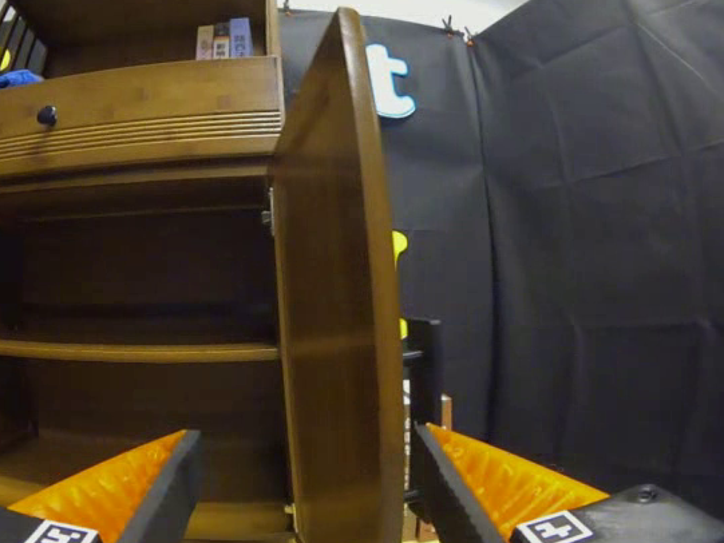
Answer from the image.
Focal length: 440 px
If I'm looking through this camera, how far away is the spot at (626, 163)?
78.7 centimeters.

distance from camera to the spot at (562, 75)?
91.8 centimeters.

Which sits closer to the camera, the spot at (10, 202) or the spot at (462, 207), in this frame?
The spot at (10, 202).

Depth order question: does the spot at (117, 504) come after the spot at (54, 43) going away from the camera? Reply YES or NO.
NO.

